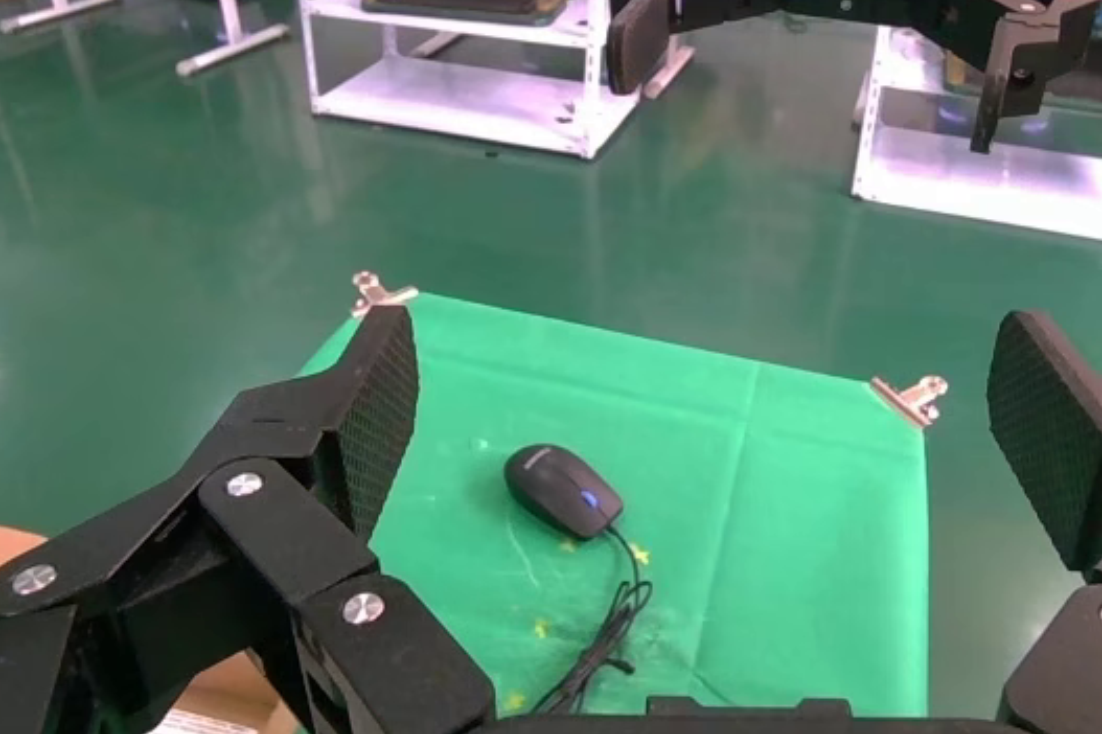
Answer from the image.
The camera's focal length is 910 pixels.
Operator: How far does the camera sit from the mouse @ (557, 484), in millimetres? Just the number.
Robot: 731
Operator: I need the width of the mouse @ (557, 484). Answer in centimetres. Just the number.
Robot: 5.6
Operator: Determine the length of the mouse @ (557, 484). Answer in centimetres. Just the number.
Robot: 9.9
